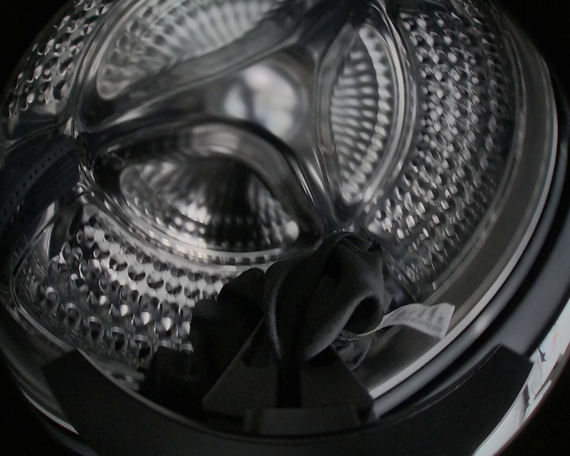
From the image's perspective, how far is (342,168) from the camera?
0.730ft

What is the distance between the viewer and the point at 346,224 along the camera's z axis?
290 mm

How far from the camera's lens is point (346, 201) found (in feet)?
0.87

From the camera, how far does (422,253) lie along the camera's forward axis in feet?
0.70

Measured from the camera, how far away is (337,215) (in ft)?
0.89

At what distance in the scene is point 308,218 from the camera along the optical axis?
0.826ft

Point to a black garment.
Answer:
(327, 291)

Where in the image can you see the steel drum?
[196,196]

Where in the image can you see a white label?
(419, 318)

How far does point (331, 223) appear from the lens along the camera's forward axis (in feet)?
0.90
